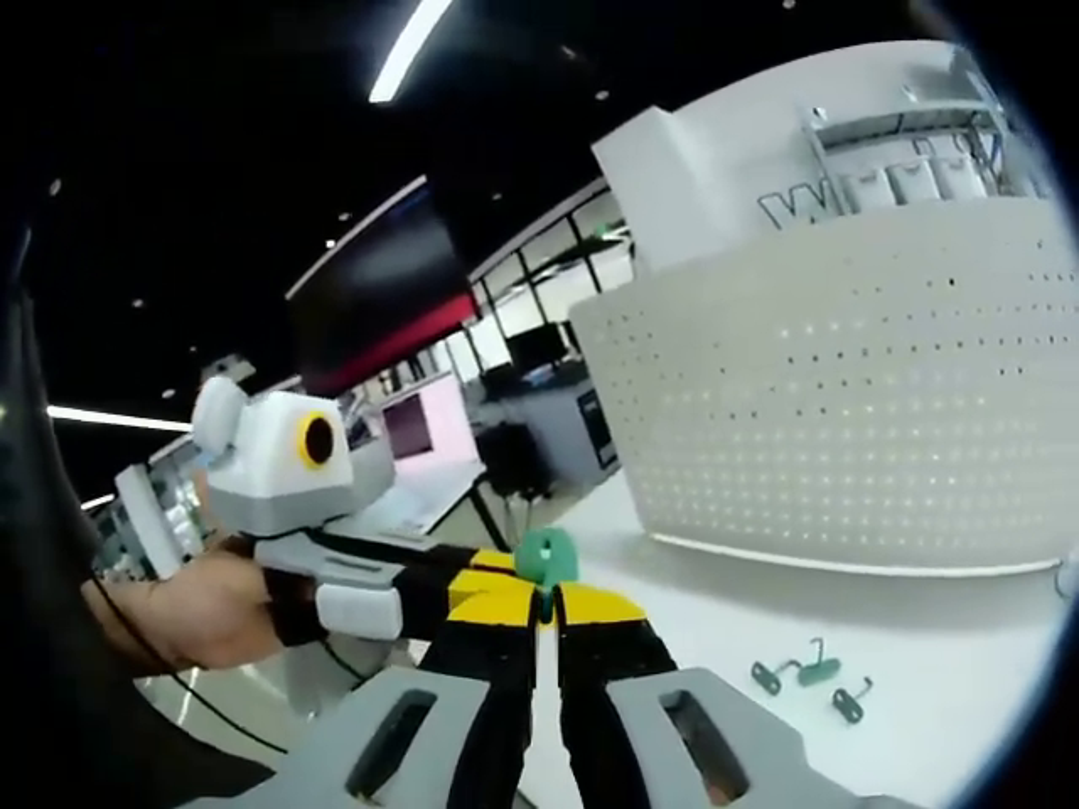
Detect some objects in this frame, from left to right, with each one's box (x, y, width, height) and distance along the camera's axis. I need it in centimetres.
1. large black television: [287, 179, 188, 217]; 67.1 cm
2. white desk: [359, 460, 127, 74]; 77.2 cm
3. black computer monitor: [383, 393, 50, 67]; 91.5 cm
4. black office chair: [477, 423, 76, 78]; 277.8 cm
5. black computer monitor: [480, 362, 41, 39]; 311.6 cm
6. black computer monitor: [506, 324, 60, 50]; 313.1 cm

